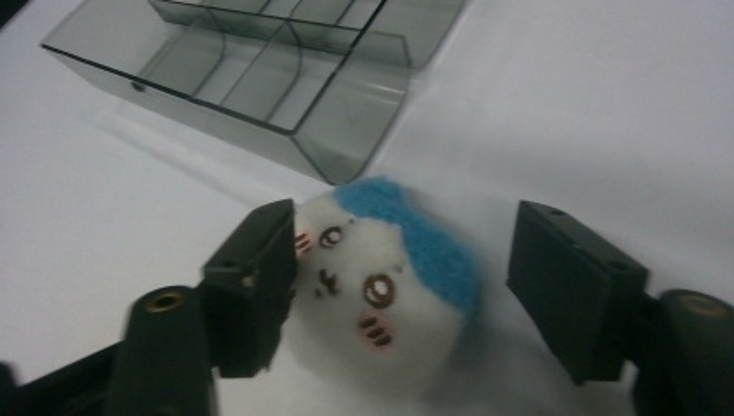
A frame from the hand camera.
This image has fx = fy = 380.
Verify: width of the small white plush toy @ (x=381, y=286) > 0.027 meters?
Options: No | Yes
Yes

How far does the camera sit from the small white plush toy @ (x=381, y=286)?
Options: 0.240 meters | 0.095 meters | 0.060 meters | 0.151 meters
0.095 meters

